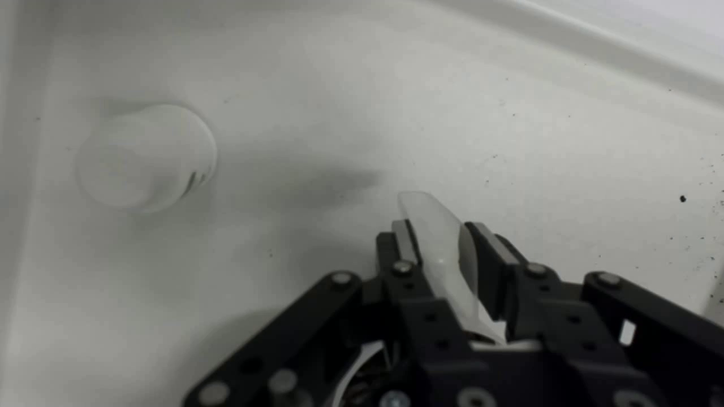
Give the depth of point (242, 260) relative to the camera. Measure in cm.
22.5cm.

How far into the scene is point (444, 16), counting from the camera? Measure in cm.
22.1cm.

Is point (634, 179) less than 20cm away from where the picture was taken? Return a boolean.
False

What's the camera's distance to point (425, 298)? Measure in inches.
4.2in.

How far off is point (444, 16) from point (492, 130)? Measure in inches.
2.6in.

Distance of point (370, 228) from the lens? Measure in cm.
23.3cm.

